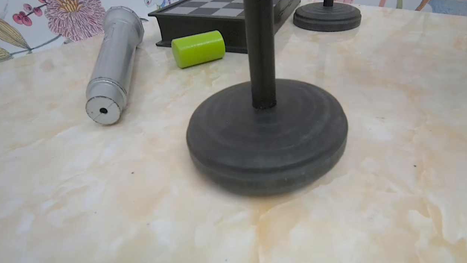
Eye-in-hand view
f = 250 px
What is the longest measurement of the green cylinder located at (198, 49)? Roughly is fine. 0.06m
